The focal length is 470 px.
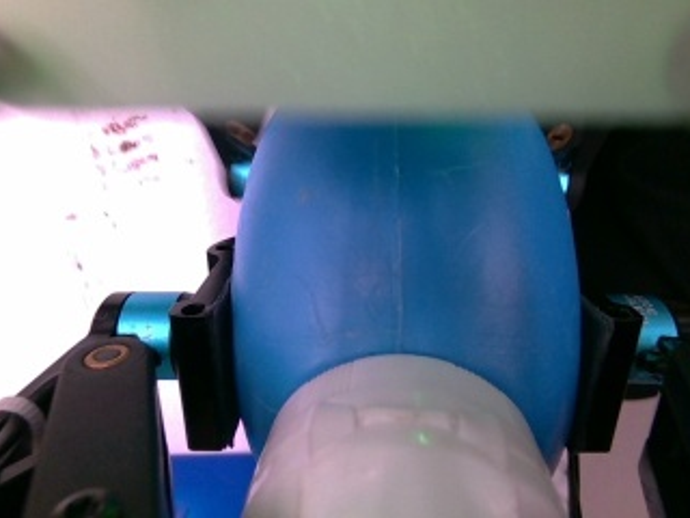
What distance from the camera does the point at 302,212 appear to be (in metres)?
0.076

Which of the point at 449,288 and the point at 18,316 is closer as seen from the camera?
the point at 449,288

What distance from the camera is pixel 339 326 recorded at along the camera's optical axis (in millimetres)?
71

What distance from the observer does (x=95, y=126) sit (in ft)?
0.862

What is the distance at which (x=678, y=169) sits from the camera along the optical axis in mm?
328

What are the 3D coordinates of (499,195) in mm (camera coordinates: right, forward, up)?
(25, 76, 10)

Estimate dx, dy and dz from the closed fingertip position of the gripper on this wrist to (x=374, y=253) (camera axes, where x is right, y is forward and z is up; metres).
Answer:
(-0.005, -0.040, 0.007)

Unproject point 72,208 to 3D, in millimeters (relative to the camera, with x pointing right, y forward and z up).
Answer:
(-165, 279, 31)

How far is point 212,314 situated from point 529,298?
0.169 feet

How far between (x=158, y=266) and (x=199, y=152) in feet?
0.251

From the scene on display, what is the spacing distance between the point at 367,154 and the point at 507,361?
1.56 inches

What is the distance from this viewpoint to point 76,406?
2.37 inches

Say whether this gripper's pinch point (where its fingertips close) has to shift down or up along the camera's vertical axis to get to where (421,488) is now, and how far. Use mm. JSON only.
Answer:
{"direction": "down", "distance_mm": 17}

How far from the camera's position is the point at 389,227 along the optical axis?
0.242 ft

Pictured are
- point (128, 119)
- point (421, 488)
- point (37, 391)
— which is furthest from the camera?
point (128, 119)

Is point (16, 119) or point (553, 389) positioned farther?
point (16, 119)

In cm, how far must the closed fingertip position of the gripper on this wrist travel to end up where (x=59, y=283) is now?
26.6

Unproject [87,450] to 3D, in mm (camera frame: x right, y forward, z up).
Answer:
(-30, 54, -22)

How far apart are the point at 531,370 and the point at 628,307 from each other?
2.3 centimetres

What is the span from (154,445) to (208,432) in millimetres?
27

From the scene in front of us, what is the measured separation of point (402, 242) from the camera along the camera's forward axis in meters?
0.073

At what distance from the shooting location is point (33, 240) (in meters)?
0.289

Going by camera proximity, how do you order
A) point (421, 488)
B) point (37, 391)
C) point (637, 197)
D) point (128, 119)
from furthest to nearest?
point (637, 197) > point (128, 119) > point (37, 391) > point (421, 488)

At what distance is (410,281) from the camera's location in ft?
0.234

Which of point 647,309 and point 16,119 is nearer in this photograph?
point 647,309

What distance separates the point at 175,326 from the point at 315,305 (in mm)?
25

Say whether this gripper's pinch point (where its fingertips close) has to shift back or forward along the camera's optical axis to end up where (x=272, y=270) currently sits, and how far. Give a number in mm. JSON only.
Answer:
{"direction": "back", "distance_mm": 37}
